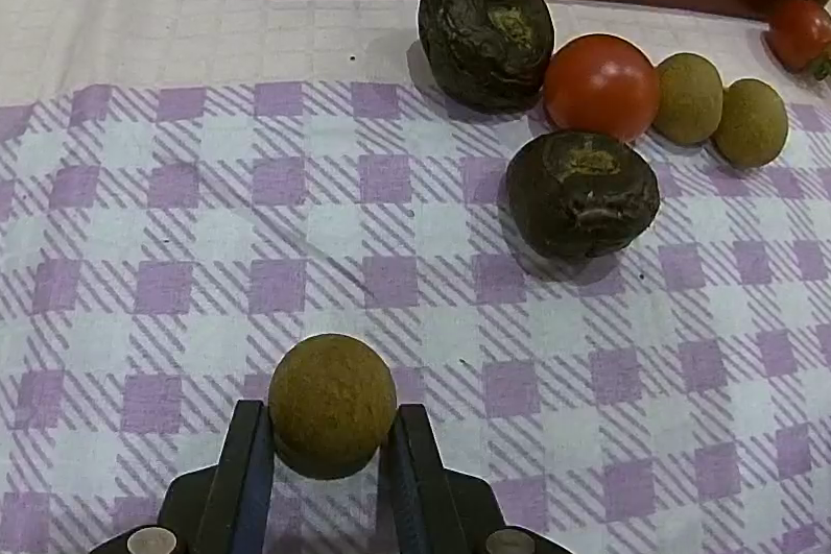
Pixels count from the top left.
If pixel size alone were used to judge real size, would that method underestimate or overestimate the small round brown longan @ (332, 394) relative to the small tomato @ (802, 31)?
Overestimate.
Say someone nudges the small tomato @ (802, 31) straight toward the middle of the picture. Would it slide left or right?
Left.
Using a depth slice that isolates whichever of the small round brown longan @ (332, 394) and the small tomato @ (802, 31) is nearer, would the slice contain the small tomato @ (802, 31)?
No.
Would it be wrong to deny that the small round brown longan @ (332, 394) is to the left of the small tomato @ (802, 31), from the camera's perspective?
Yes.
